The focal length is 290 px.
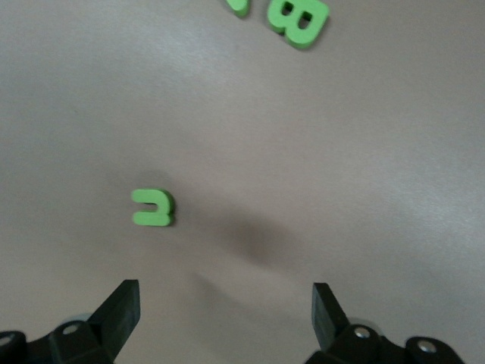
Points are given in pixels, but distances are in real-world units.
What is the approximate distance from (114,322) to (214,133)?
113 millimetres

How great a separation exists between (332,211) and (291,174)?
0.033m

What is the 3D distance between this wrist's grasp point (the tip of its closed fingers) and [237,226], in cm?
4.3

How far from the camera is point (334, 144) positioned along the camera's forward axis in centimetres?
17.6

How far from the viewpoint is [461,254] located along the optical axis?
0.581 feet

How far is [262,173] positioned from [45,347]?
0.130 meters

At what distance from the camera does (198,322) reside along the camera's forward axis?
0.200 meters

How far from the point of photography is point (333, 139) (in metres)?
0.175

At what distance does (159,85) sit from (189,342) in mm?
173

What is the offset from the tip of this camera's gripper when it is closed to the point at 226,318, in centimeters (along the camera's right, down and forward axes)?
(-0.2, 2.7, 3.3)

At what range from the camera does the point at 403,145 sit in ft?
0.564

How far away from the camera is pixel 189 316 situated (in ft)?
0.655

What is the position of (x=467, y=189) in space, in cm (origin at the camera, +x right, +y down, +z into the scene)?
(13.1, 0.2, 17.2)

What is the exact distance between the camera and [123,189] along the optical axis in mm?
192

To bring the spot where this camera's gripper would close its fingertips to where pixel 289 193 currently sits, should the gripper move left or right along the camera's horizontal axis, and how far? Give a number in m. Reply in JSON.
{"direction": "right", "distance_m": 0.038}

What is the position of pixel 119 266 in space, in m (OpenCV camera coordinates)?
(-0.086, 0.055, 0.199)

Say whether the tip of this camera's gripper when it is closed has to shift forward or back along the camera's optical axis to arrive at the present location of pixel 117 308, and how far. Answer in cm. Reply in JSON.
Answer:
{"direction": "back", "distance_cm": 4.0}

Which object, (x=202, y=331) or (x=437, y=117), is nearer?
(x=437, y=117)

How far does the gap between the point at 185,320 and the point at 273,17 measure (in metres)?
0.198

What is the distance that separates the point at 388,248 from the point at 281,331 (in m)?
0.089

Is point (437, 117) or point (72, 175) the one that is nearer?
point (437, 117)

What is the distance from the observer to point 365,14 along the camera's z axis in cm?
16.5

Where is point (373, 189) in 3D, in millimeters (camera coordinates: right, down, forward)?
(78, 2, 177)

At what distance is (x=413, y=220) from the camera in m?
0.177

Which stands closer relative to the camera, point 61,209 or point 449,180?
point 449,180
